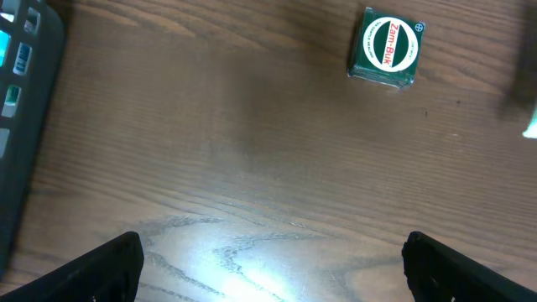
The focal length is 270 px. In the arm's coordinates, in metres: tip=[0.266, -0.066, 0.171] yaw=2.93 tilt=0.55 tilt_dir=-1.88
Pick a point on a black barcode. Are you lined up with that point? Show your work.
Black barcode: at (21, 63)
Spot straight below the gripper: (259, 200)
Error right in the image: about -0.202 m
Error up in the image: about 0.117 m
Image right, in the arm's axes = (cos(yaw), sin(yaw)) = (cos(2.93), sin(2.93)) = (-0.978, 0.210)
Image up, in the arm's axes = (-sin(yaw), cos(yaw)) = (-0.210, -0.978)
Move = error right * image right + error up * image up = -0.202 * (-0.978, 0.210) + 0.117 * (-0.210, -0.978) = (0.173, -0.157) m
New position = tip + move = (0.266, -0.066) + (0.173, -0.157) = (0.439, -0.223) m
Distance to move = sqrt(0.173^2 + (-0.157)^2) = 0.234 m
Lined up (within 0.02 m)? 0.234 >= 0.02, so no
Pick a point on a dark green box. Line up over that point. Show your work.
Dark green box: at (387, 49)
Spot straight below the gripper: (259, 200)
Error right in the image: about 0.123 m
Error up in the image: about 0.150 m
Image right, in the arm's axes = (cos(yaw), sin(yaw)) = (cos(2.93), sin(2.93)) = (-0.978, 0.210)
Image up, in the arm's axes = (-sin(yaw), cos(yaw)) = (-0.210, -0.978)
Move = error right * image right + error up * image up = 0.123 * (-0.978, 0.210) + 0.150 * (-0.210, -0.978) = (-0.152, -0.121) m
New position = tip + move = (0.266, -0.066) + (-0.152, -0.121) = (0.114, -0.187) m
Distance to move = sqrt((-0.152)^2 + (-0.121)^2) = 0.194 m
Lined up before moving (within 0.02 m)? 0.194 >= 0.02, so no
